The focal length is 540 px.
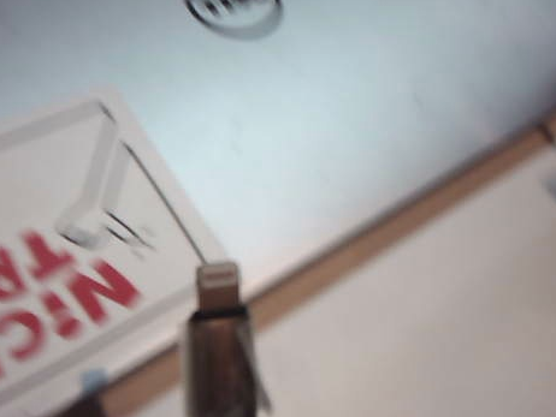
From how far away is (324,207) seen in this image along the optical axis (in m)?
0.195

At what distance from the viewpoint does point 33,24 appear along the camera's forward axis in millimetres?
206

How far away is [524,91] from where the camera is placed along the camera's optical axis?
24.4 cm

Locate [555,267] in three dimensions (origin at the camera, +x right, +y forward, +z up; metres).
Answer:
(0.115, 0.224, -0.024)

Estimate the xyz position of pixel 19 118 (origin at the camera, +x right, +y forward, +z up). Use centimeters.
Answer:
(-8.6, 18.7, 3.0)

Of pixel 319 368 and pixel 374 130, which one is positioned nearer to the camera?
pixel 319 368

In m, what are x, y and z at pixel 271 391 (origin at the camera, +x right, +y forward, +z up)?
(-0.002, 0.178, -0.060)

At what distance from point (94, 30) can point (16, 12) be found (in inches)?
1.09

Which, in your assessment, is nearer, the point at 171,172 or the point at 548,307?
the point at 171,172

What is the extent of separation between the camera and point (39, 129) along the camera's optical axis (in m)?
0.186

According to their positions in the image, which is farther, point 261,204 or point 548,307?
point 548,307

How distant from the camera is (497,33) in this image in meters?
0.258

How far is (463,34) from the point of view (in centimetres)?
25.3

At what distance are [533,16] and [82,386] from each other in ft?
0.844

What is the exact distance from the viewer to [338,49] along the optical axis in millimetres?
233

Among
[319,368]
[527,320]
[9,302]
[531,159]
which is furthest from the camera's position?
[531,159]

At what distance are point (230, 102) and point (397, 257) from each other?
87 millimetres

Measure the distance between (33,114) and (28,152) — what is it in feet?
0.048

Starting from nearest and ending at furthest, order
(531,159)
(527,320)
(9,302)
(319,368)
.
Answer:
(9,302)
(319,368)
(527,320)
(531,159)

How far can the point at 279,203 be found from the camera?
0.192 meters

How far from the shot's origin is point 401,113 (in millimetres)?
223

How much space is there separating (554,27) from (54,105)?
23.0cm

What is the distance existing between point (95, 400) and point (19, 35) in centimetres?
13.1
